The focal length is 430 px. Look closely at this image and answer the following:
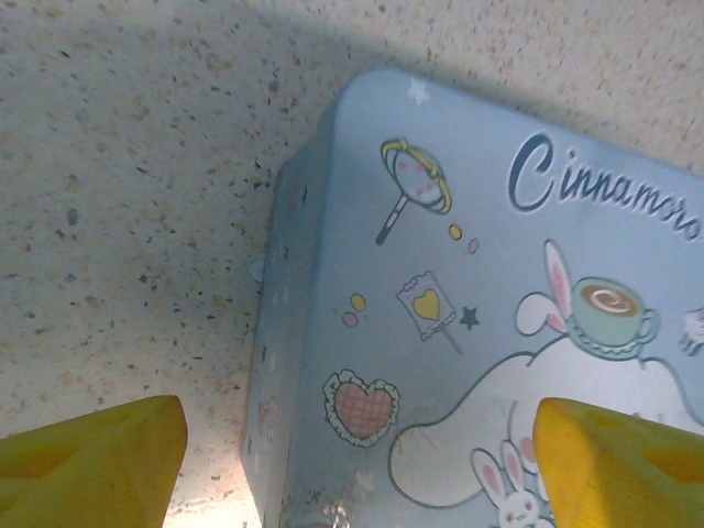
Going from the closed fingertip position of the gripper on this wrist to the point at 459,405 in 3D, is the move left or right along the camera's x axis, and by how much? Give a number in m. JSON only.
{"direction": "right", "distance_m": 0.025}

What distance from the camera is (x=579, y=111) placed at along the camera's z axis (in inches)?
8.89

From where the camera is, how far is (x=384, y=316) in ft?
0.322

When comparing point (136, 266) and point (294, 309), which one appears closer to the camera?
point (294, 309)

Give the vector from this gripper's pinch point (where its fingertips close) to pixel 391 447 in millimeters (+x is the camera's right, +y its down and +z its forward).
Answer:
(8, 8, 6)

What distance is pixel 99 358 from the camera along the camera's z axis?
0.141 metres

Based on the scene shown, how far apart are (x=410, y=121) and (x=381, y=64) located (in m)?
0.097

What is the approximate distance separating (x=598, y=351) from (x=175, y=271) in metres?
0.139

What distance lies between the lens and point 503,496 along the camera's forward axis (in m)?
0.110

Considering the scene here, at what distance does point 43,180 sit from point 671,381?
0.212m

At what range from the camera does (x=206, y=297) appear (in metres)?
0.154

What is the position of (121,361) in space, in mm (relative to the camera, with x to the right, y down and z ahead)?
(-78, 33, 143)

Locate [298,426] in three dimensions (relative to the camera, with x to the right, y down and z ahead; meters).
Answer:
(-0.011, 0.035, 0.092)

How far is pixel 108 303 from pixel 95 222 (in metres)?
0.027

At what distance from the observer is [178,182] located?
15.2 centimetres

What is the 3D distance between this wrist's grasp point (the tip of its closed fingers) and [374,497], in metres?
0.020

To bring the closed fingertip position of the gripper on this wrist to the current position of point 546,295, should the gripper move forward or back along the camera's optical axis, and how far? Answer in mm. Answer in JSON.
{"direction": "forward", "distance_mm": 23}

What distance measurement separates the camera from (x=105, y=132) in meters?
0.143

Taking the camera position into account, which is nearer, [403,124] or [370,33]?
[403,124]

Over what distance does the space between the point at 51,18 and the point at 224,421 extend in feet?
0.485

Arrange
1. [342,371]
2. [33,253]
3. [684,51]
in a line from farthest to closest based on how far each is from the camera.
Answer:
[684,51] > [33,253] > [342,371]

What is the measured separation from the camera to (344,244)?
0.313ft

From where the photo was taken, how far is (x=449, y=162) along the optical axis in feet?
0.343

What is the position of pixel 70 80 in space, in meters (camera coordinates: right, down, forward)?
(-0.093, -0.060, 0.140)

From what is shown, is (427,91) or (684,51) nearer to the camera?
(427,91)

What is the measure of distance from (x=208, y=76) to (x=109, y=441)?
13.1cm

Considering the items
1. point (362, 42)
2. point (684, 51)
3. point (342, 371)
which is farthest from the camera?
point (684, 51)
